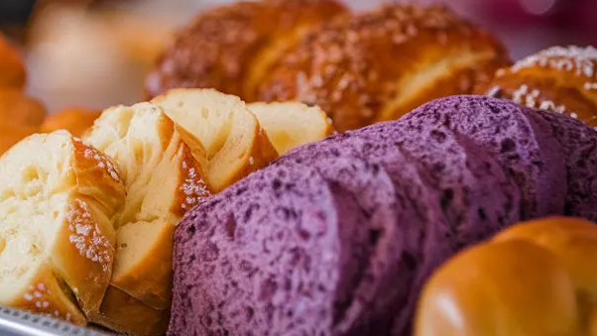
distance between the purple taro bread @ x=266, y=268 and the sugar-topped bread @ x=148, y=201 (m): 0.104
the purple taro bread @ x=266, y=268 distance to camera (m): 0.862
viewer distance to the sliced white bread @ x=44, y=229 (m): 0.931
